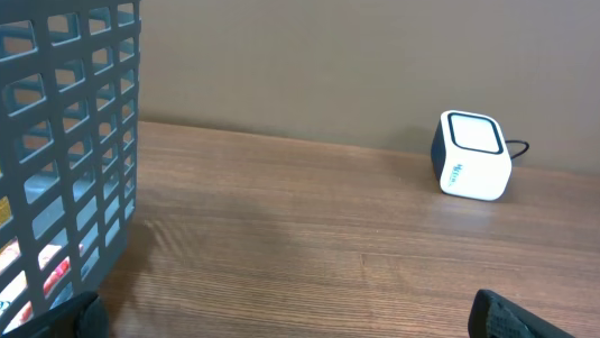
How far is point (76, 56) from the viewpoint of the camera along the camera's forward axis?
0.181m

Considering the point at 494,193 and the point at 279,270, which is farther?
the point at 494,193

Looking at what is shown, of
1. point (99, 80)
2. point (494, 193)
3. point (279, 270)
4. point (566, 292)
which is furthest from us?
point (494, 193)

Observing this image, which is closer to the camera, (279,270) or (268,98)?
(279,270)

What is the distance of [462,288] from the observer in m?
0.358

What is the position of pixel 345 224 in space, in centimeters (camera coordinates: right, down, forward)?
(5.4, 6.5, 42.8)

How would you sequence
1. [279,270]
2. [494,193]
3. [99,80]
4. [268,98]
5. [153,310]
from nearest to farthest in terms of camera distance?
1. [99,80]
2. [153,310]
3. [279,270]
4. [494,193]
5. [268,98]

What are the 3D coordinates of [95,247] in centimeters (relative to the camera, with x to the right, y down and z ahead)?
(-15.0, 5.8, 26.0)

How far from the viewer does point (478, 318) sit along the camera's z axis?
0.091 metres

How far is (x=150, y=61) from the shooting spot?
591 mm

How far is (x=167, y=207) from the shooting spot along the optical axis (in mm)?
412

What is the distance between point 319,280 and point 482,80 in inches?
17.58

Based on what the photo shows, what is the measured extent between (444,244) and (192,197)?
30.1 centimetres

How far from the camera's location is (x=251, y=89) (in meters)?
0.609

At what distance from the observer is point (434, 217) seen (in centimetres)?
46.5

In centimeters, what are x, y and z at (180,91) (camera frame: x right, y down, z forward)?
(-20.4, -13.1, 61.5)

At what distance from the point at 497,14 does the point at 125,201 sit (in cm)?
56.3

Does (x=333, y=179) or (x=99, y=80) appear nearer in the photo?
(x=99, y=80)

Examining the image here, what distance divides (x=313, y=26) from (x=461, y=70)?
0.244m

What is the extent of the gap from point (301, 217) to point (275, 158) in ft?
0.488

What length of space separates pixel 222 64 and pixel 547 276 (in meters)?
0.524

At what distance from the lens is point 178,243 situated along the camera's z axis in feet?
1.185

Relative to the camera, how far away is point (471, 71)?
587mm
